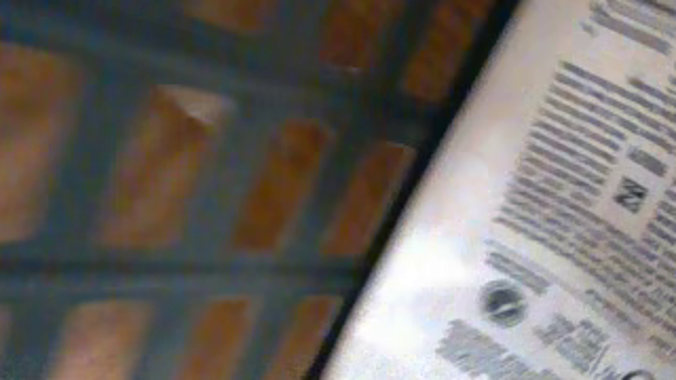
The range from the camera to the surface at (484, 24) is 13.7 cm.
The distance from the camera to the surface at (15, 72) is 9.2 cm.
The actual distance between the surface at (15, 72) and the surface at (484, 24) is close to 8.3 cm.
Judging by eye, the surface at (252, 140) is 11.8 cm from the camera.
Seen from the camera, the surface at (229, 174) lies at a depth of 11.9 cm.
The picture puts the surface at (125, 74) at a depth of 10.1 cm.
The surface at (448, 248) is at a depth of 12.0 cm.
